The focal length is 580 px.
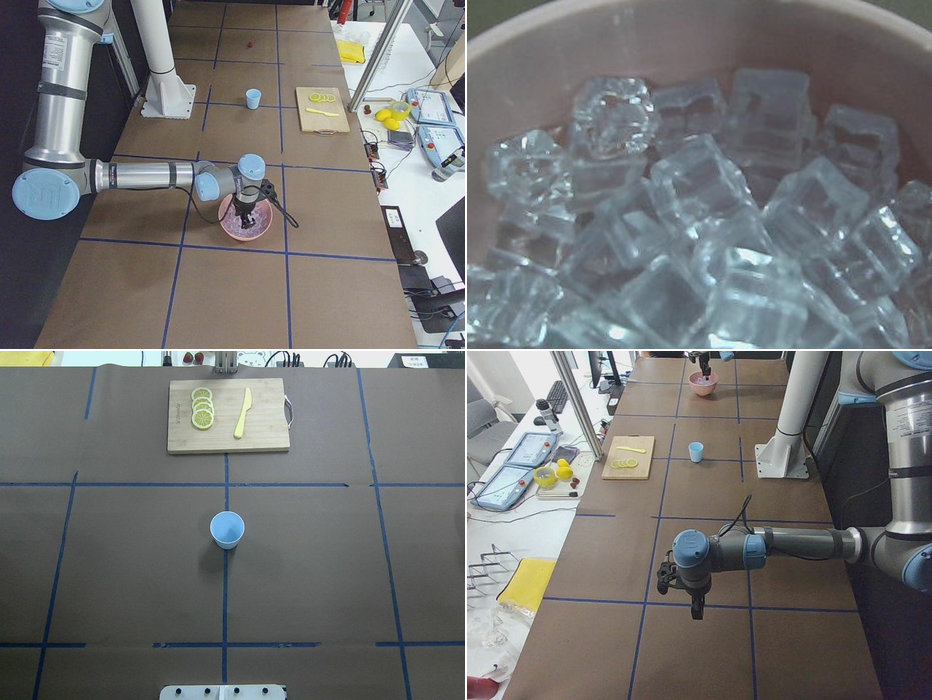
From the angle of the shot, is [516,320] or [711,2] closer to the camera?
[711,2]

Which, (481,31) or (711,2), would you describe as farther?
(481,31)

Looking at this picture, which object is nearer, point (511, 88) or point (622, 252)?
point (511, 88)

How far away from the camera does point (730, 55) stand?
0.529 ft

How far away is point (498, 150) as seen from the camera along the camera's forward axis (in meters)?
0.169

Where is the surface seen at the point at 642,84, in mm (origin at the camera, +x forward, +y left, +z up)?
(172, 17, 27)

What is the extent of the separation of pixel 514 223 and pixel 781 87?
9.0 cm

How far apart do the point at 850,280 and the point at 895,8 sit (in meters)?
0.108

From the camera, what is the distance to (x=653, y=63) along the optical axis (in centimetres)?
16.2

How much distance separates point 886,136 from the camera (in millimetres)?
170

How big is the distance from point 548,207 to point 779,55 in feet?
0.269

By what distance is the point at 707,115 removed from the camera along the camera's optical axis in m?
0.175

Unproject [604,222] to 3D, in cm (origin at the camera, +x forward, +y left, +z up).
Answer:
(17.9, 2.9, -1.5)

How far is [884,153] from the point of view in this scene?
17.1cm

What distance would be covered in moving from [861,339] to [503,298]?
0.106 metres

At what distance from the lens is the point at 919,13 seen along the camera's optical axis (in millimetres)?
213

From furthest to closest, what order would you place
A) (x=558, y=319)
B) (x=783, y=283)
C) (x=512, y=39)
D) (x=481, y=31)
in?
(x=481, y=31) → (x=558, y=319) → (x=783, y=283) → (x=512, y=39)

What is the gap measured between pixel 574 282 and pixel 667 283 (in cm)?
2.9

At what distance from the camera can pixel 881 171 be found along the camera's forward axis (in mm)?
172

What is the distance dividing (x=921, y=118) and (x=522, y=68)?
0.103 metres

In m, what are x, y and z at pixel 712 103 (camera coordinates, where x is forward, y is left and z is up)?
(0.176, -0.004, 0.022)

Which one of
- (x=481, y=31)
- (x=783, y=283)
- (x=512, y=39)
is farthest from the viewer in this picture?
(x=481, y=31)

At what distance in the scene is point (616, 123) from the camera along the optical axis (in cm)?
17.4
